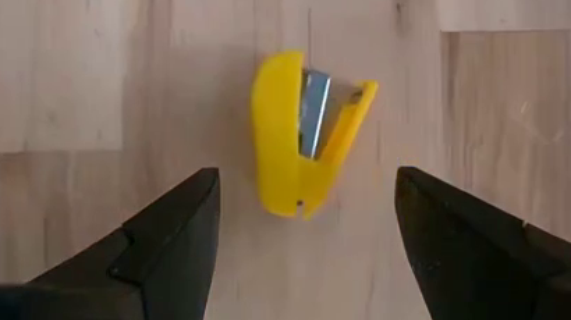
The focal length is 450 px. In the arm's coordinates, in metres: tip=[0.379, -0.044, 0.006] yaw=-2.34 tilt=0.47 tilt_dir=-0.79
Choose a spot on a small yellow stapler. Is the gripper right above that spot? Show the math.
Small yellow stapler: at (308, 109)
Going straight down, the gripper lands at: (312, 183)
Gap right in the image ≈ 0.000 m
Gap up in the image ≈ 0.018 m
Image right, in the arm's axes = (cos(yaw), sin(yaw)) = (cos(-2.34), sin(-2.34)) = (-0.696, -0.718)
Image up, in the arm's axes = (-sin(yaw), cos(yaw)) = (0.718, -0.696)
Move = gap right × image right + gap up × image up = 0.000 × (-0.696, -0.718) + 0.018 × (0.718, -0.696) = (0.013, -0.013) m
Target = tip + move = (0.379, -0.044) + (0.013, -0.013) = (0.392, -0.057) m
Length of the move = √(0.013² + (-0.013)²) = 0.018 m
Lined up (within 0.02 m)? 0.018 < 0.02, so yes
